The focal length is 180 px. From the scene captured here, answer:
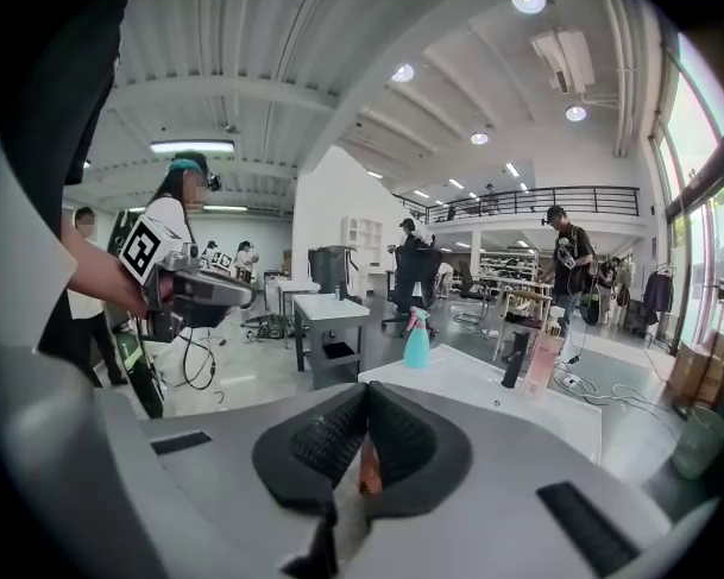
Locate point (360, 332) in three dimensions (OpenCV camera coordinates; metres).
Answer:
(-0.009, 0.309, 1.278)

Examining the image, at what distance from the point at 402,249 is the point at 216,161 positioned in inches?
142.59

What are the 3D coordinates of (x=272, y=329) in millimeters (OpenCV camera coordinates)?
(-1362, 613, 2564)

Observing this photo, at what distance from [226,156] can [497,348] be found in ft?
15.871

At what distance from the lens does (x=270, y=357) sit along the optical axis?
1.991m

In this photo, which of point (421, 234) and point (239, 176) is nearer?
point (421, 234)

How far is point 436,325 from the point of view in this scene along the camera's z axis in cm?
252.6

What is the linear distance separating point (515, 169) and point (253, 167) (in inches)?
335.11

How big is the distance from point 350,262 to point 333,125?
77.33 inches

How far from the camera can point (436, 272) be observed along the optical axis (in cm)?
194.6

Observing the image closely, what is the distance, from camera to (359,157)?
651.3cm

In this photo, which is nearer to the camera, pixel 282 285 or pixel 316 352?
pixel 316 352

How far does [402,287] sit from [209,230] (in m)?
5.565

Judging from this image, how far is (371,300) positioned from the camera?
13.465ft

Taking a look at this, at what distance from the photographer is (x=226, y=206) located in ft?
13.939

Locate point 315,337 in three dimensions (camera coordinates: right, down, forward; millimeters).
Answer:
(-295, 302, 1107)

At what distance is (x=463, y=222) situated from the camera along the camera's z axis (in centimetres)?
606.2

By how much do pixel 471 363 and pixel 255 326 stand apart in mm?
3182

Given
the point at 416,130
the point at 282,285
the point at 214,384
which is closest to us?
the point at 214,384

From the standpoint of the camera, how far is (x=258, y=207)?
4.778 meters

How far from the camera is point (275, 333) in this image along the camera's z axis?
8.290 feet

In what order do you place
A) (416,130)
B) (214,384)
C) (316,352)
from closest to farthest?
(316,352)
(214,384)
(416,130)
